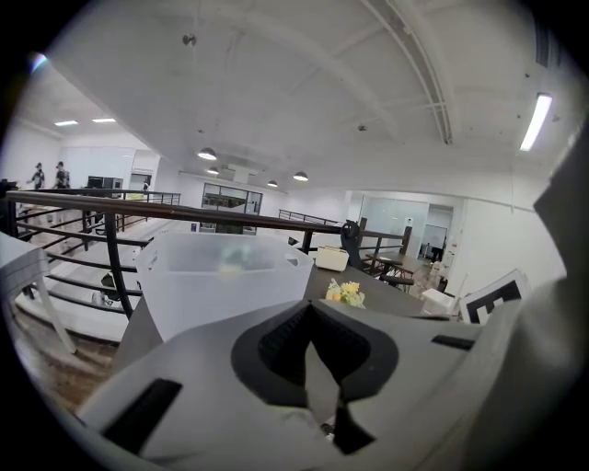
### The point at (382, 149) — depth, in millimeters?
3354 mm

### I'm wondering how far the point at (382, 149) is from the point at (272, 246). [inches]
176.2 in

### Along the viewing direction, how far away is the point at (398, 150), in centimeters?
306.5 cm

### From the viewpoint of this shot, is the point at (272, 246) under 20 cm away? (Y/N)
N

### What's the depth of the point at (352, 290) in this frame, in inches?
20.3 in

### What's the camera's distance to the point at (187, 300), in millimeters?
180 mm

